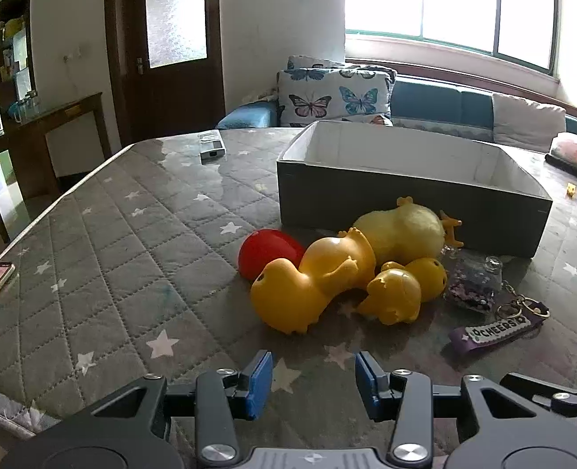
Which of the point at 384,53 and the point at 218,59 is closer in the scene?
the point at 218,59

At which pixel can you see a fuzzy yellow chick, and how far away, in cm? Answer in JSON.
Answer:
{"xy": [401, 230], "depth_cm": 24.7}

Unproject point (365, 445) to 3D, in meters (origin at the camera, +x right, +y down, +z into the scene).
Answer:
(0.041, 0.113, 0.149)

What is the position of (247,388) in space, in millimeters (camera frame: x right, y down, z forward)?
(-15, 51, 102)

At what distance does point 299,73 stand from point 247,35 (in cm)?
54.9

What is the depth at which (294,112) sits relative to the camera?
1.689m

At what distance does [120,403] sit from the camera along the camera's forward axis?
0.249 feet

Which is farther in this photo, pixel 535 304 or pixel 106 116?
pixel 106 116

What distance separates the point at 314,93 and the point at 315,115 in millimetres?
127

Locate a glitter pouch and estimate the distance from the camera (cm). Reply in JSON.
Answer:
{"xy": [474, 284], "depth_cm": 22.2}

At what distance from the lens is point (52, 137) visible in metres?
2.181

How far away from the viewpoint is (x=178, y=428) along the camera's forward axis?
163mm

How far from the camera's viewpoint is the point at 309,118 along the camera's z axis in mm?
1677

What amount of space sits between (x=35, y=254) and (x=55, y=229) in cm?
6.1

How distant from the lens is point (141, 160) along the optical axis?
60.8 cm

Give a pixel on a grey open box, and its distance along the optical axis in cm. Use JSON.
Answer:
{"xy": [350, 195], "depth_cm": 30.3}

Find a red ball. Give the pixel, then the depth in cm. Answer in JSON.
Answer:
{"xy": [269, 248], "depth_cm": 26.9}

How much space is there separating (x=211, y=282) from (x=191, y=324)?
49 millimetres

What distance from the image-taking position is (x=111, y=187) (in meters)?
0.499

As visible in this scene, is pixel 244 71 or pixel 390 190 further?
pixel 244 71

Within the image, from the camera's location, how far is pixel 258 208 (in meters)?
0.384
